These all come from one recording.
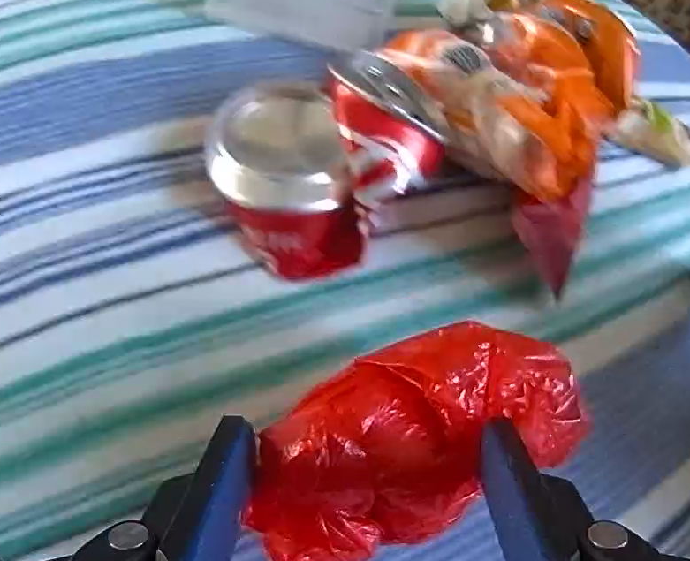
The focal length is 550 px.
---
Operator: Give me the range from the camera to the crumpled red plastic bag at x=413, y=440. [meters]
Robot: 0.118 m
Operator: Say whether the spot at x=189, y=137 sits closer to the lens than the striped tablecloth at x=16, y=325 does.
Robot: no
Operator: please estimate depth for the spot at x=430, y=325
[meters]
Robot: 0.183 m
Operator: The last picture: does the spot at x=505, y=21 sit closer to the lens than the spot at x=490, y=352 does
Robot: no
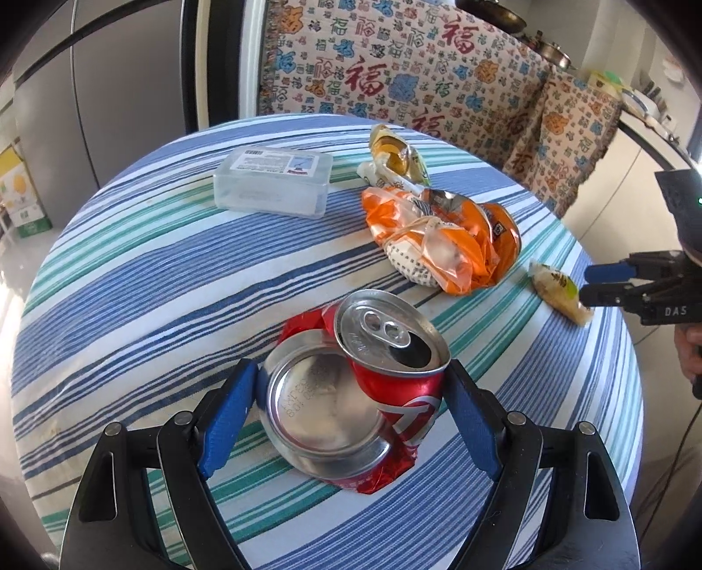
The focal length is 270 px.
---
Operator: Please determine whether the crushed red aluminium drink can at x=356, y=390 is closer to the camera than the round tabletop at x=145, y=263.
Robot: yes
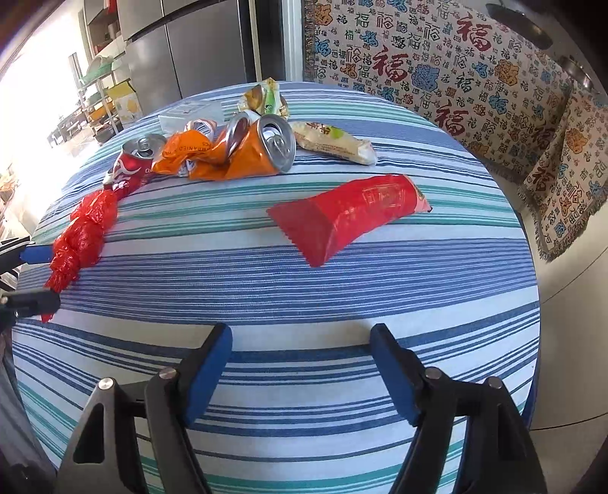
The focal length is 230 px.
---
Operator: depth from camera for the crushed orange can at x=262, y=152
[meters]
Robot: 0.168 m
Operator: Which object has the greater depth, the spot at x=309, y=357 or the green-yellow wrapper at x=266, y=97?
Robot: the green-yellow wrapper at x=266, y=97
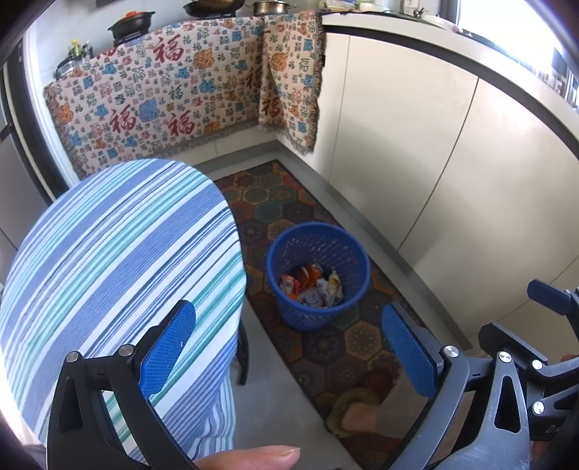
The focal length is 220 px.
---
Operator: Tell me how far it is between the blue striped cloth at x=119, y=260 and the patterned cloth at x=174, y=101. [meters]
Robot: 0.779 m
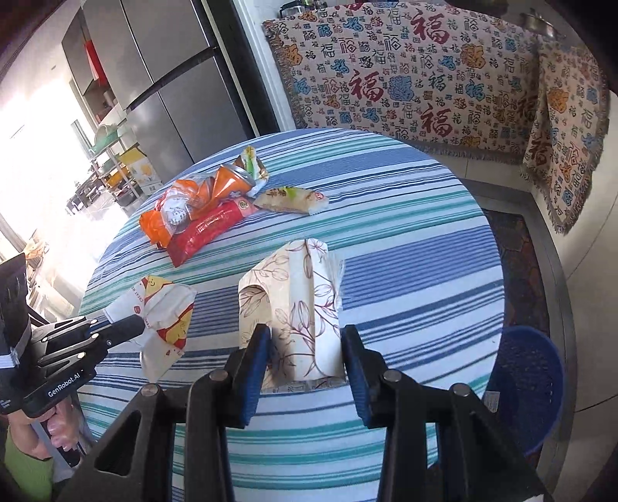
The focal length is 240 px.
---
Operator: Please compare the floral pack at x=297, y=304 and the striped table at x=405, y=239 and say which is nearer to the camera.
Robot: the floral pack
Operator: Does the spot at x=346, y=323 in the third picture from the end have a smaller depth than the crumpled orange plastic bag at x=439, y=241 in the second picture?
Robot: yes
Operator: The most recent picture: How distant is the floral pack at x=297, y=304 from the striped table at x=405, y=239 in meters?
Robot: 0.166 m
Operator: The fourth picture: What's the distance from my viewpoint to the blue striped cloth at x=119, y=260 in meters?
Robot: 0.278 m
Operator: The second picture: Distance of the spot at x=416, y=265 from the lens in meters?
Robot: 0.165 m
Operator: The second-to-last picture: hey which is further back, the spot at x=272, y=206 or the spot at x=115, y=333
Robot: the spot at x=272, y=206
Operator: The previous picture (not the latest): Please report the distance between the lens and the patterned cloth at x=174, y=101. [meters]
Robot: 0.715 m
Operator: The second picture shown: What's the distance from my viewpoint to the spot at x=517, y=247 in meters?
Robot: 0.170 m
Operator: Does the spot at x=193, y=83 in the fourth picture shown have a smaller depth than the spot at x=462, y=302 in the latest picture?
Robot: no
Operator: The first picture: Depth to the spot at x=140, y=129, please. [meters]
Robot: 0.198 m
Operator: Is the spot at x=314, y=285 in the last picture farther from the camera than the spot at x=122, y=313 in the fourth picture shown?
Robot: no
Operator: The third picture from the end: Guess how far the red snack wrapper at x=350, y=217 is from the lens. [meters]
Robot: 0.117 m
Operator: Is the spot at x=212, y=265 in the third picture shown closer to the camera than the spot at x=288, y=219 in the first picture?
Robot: yes
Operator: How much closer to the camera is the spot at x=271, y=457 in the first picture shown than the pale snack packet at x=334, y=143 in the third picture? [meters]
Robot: 0.068 m
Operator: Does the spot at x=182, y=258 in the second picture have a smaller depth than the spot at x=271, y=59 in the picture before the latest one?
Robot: yes
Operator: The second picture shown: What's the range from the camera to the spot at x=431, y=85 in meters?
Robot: 0.640 m
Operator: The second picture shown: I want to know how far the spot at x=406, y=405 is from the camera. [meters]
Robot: 0.092 m
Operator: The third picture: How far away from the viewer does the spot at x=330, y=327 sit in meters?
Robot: 0.124 m
